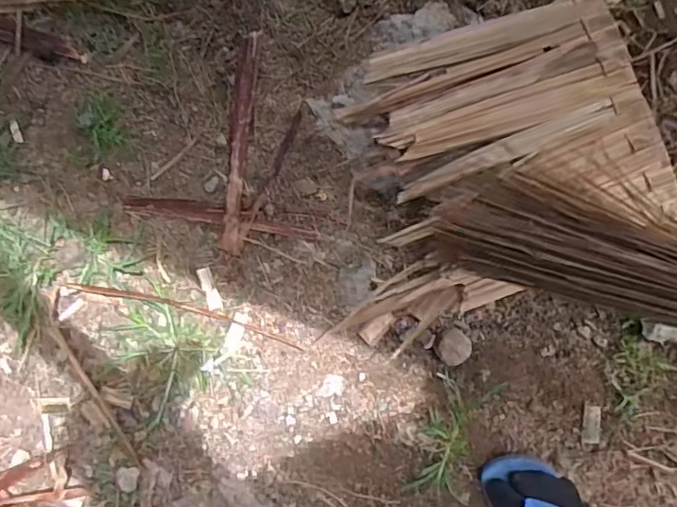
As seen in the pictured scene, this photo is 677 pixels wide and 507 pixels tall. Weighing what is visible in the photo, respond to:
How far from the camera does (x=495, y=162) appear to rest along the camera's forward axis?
2.291ft

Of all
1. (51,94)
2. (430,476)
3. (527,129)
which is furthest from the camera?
(51,94)

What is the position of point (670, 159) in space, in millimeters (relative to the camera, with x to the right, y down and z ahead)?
(450, -127, 765)

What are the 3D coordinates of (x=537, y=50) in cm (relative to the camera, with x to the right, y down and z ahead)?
(26.2, -26.7, 74.6)

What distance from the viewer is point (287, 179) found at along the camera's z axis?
824 mm

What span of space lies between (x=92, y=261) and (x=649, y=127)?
832mm

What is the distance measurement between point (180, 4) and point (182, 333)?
498 mm

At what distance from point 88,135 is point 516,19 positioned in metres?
0.65

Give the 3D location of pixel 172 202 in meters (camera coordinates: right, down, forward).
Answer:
(-0.252, -0.077, 0.860)

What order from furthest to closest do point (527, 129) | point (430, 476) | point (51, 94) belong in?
point (51, 94)
point (430, 476)
point (527, 129)

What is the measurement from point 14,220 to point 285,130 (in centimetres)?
45.8

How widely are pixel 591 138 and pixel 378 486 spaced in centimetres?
56.9

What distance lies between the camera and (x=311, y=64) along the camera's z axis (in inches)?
31.90

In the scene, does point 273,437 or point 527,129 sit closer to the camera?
point 527,129

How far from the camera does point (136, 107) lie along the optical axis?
864 millimetres

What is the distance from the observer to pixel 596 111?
0.74 m

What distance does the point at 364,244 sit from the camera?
0.81 meters

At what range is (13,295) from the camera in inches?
35.03

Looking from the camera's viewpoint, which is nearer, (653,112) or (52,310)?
(653,112)

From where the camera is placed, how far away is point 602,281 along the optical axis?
49.6 cm

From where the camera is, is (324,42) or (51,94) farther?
(51,94)

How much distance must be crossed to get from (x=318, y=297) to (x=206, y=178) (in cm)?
24.5

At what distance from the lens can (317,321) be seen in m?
0.83
